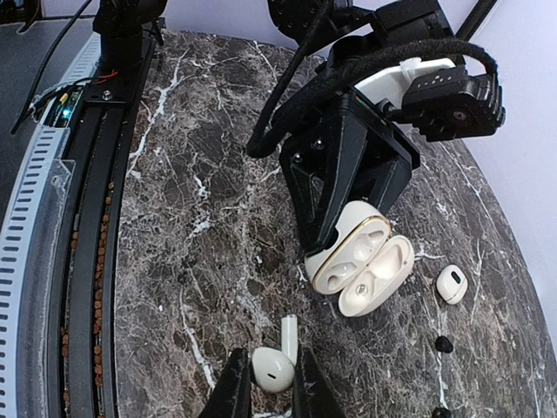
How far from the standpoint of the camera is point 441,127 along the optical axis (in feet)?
0.465

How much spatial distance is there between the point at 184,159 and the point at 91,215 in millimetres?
121

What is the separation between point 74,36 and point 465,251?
0.762m

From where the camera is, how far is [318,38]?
206 mm

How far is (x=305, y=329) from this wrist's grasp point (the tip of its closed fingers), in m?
0.184

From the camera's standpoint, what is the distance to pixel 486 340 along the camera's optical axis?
1.049 ft

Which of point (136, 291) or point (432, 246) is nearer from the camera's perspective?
point (136, 291)

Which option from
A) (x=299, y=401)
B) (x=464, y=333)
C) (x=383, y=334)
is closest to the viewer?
(x=299, y=401)

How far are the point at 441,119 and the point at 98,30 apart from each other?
39.7 cm

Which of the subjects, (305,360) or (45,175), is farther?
(45,175)

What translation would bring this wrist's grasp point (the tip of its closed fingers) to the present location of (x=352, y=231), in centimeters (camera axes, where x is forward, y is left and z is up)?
(5.2, -4.1, 4.1)

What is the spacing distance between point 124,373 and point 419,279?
340 millimetres

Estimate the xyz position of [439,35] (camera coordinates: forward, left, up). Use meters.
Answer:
(0.170, -0.124, 0.128)

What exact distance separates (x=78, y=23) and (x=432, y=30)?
60.1 cm

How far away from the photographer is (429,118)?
0.141m

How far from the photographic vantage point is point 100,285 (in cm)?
23.0

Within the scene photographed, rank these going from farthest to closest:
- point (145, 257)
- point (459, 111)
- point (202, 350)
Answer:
1. point (145, 257)
2. point (202, 350)
3. point (459, 111)

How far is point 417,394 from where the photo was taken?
0.832 feet

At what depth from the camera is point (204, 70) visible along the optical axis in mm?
434

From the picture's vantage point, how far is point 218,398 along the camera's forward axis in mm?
63

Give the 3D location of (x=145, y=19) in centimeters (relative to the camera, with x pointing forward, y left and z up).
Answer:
(30.7, 16.0, 24.4)

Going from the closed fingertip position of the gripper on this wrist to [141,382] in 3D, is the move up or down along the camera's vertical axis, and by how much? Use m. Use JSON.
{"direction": "down", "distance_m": 0.085}

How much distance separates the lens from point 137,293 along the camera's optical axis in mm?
234

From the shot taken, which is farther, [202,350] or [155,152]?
[155,152]

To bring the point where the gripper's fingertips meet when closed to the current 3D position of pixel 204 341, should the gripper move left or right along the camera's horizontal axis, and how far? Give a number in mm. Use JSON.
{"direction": "left", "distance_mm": 56}

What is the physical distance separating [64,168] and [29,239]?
8.7cm

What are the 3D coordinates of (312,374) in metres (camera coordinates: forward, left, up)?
(0.073, -0.012, -0.045)
